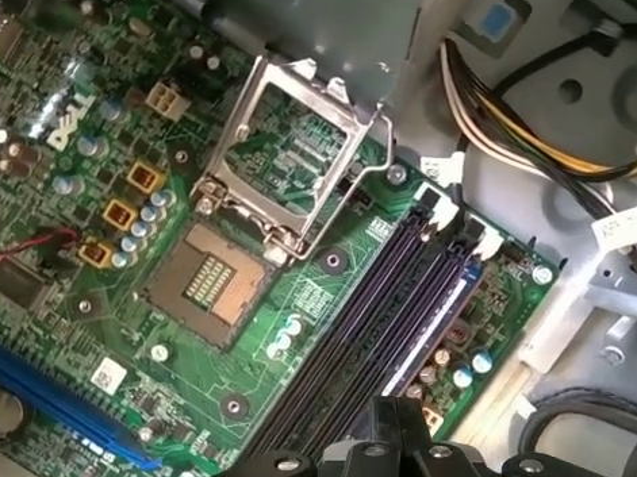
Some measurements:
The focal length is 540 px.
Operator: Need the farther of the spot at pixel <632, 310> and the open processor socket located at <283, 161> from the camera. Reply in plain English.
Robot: It would be the open processor socket located at <283, 161>.
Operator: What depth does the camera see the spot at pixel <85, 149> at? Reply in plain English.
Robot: Roughly 217 millimetres from the viewpoint.
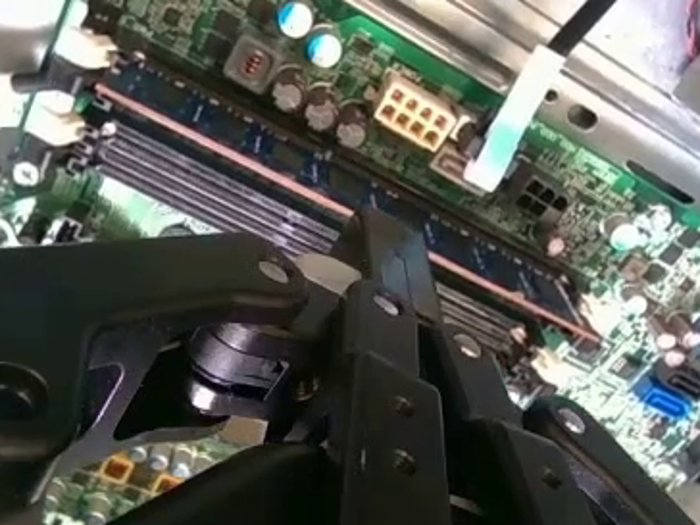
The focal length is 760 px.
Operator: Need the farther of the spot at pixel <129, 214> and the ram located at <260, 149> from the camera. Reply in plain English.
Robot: It would be the spot at pixel <129, 214>.
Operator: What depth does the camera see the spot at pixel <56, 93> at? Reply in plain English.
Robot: Roughly 179 millimetres from the viewpoint.
